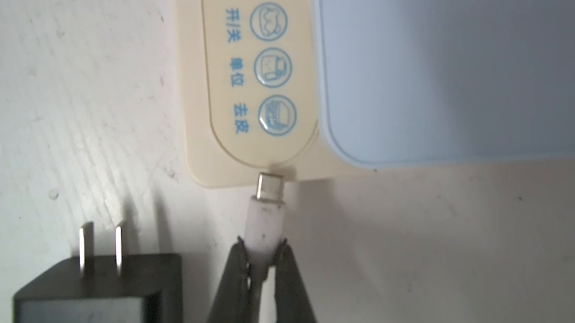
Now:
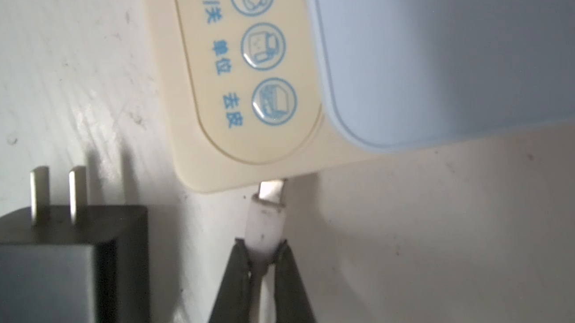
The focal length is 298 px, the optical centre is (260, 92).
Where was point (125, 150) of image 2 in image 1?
[159, 202]
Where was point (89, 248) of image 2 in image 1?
[139, 301]
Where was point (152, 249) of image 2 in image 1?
[185, 295]
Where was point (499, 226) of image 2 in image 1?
[497, 262]
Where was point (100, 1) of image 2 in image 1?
[137, 68]
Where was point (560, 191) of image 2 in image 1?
[548, 228]
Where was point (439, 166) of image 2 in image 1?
[442, 209]
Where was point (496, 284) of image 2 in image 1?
[498, 316]
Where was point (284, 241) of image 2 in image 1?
on the gripper
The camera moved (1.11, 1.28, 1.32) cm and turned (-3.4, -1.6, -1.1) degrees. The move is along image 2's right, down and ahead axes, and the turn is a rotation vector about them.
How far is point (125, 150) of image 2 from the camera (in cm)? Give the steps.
Same point in image 1: (159, 202)
Lens distortion: small, but non-square pixels can throw off triangulation
Depth: about 10.4 cm
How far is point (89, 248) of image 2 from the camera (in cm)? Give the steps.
Same point in image 1: (139, 301)
Lens distortion: small, but non-square pixels can throw off triangulation
Depth: about 8.1 cm
